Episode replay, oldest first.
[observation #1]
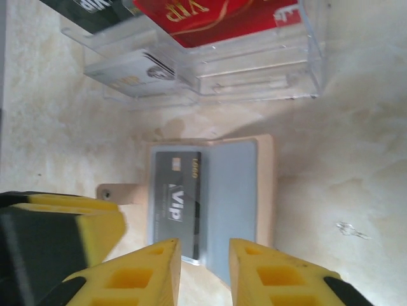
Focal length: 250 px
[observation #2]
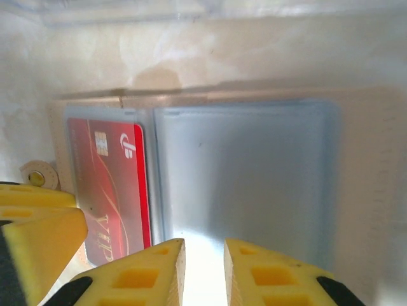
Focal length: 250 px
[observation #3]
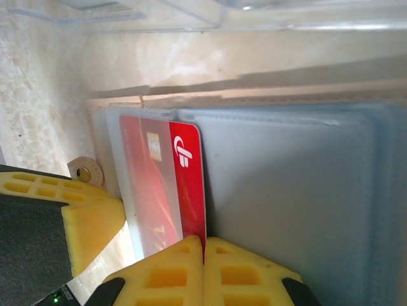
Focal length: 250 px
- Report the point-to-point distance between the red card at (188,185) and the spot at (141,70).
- Straight line: 2.1 inches.
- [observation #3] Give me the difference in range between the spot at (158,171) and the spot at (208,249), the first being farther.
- Just about 0.9 inches.
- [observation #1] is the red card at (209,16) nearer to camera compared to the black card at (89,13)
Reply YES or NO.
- YES
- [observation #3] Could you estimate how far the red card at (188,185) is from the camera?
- Estimated at 3.5 inches.
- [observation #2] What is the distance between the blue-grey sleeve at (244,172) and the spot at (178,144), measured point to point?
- It comes to 1.1 inches.
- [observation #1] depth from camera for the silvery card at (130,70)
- Somewhere near 7.9 inches.
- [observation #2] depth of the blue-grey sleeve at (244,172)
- 3.5 inches.
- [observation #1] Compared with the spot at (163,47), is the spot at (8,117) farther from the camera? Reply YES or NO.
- YES
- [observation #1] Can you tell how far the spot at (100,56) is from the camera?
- 12.3 inches.
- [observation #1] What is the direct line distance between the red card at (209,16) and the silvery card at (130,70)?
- ~3.2 inches
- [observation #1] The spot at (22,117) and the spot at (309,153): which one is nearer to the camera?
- That would be the spot at (309,153).
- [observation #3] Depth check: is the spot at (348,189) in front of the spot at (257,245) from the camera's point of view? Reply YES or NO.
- YES
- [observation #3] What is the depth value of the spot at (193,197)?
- About 3.4 inches from the camera.
